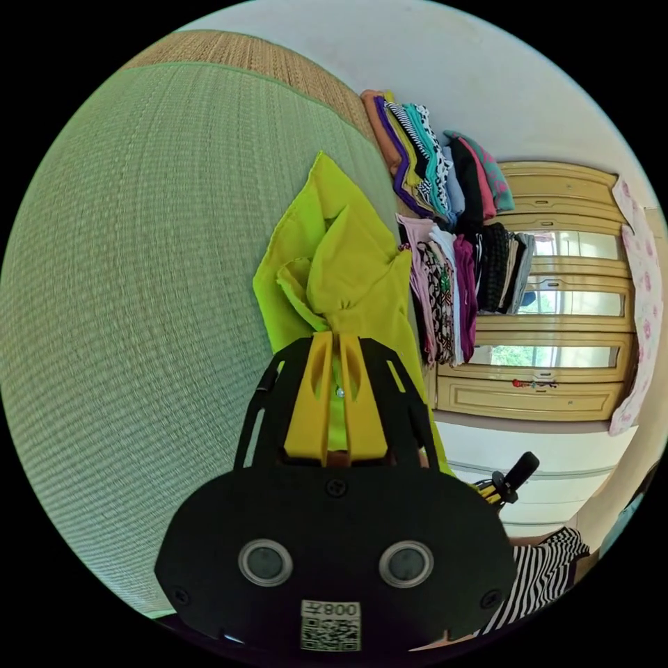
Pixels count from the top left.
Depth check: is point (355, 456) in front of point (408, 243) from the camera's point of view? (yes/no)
yes

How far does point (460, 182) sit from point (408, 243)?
~64 cm

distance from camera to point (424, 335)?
~54 cm

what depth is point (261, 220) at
~16 cm

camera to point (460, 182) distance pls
~61 cm

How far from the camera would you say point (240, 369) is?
~15 cm

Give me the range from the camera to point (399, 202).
~49 cm

